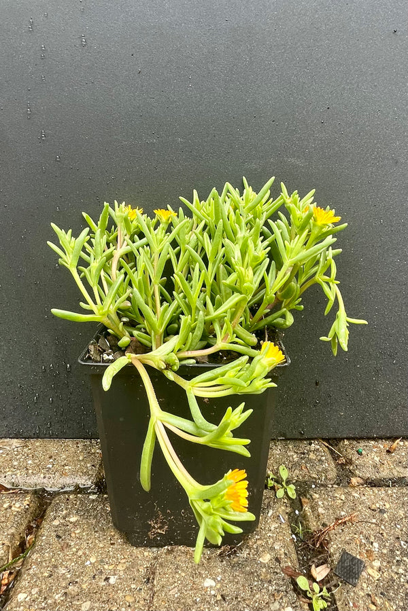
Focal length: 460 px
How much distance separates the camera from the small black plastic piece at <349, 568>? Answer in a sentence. The camera is 203mm from the small black plastic piece at <349, 568>.
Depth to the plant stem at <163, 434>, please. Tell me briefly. Roughly 165mm from the viewpoint.
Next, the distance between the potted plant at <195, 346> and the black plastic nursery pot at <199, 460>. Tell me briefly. Roughly 51mm in a straight line.
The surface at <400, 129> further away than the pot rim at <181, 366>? yes
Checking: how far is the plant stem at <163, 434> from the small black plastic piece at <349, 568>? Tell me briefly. About 111mm apart.
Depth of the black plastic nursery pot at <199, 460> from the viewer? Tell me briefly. Roughly 196mm.
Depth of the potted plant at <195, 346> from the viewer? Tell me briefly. Roughly 185mm.
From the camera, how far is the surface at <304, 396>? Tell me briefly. Maybe 284mm.
